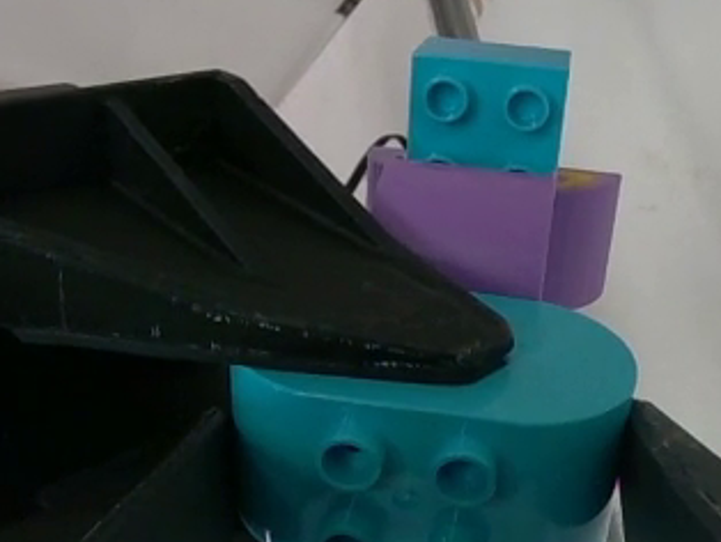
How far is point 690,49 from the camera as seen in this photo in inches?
17.77

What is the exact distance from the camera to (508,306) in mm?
151

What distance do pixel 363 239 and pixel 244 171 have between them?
0.03 metres

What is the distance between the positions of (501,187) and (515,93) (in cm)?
1.6

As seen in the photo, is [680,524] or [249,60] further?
[249,60]

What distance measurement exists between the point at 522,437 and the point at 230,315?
1.71 inches

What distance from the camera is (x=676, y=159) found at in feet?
1.46

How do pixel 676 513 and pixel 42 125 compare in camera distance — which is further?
pixel 42 125

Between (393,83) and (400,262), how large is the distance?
1.828 ft

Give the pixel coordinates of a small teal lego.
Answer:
[492,102]

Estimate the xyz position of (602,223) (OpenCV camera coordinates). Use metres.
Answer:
(0.050, -0.010, 0.184)

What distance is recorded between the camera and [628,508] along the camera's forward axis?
0.13 meters

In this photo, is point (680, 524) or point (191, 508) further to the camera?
point (191, 508)

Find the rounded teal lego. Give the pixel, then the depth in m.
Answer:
(439, 426), 0.121 m

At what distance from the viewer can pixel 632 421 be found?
12.9 centimetres

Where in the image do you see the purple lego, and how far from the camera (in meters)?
(471, 223), 0.156 meters

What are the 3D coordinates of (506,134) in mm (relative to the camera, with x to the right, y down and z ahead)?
(26, -24, 157)

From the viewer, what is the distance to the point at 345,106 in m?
0.74

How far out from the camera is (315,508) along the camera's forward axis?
0.13 m

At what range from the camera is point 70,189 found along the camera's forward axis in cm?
16.0
